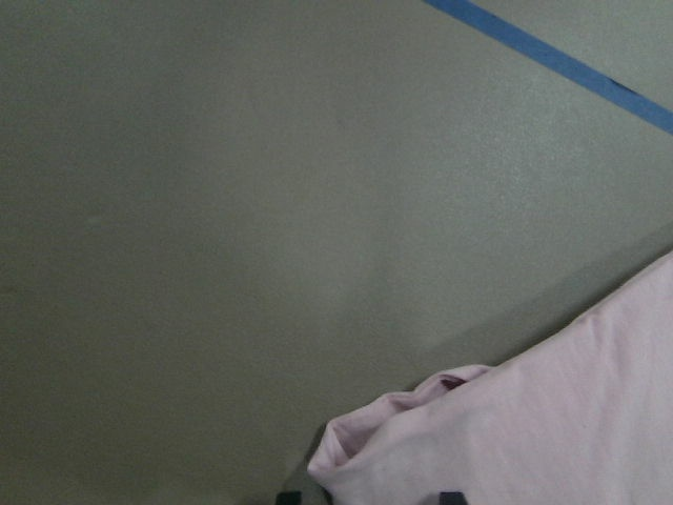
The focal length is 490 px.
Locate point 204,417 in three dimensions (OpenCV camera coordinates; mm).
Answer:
(-44, 53, 161)

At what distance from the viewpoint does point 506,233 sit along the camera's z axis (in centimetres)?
18.9

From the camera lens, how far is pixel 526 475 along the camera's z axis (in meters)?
0.173

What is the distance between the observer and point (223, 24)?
0.590 feet

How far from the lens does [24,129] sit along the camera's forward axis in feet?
0.537

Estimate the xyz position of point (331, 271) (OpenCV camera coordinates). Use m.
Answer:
(-0.002, 0.006, 0.175)

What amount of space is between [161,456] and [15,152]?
111mm

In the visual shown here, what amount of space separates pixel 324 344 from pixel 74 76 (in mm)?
127

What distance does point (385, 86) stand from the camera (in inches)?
7.38

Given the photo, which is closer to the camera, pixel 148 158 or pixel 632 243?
pixel 148 158

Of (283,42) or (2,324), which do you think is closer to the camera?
(2,324)

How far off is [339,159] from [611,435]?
0.482 ft

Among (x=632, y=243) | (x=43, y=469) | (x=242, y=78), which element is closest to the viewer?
(x=43, y=469)

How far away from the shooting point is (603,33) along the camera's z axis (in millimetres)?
210

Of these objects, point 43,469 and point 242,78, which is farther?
point 242,78

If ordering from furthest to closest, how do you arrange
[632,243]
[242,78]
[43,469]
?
[632,243] > [242,78] > [43,469]

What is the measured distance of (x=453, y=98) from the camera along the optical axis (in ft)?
0.632

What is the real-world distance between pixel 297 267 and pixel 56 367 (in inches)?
3.29

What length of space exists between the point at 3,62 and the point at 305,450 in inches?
6.58

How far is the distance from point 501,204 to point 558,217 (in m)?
0.025

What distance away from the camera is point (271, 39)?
18.2 centimetres

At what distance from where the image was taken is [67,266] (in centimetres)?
16.0

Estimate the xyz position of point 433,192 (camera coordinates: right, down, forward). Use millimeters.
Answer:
(37, -24, 186)
